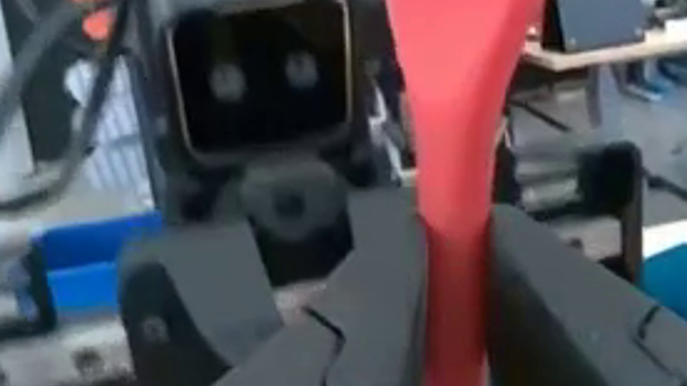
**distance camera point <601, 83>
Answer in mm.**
2391

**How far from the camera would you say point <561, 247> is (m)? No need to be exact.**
0.09

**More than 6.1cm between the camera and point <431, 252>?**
yes

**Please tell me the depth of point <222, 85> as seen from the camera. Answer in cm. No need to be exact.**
20

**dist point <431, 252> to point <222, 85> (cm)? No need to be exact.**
12

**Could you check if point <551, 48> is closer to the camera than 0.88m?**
no

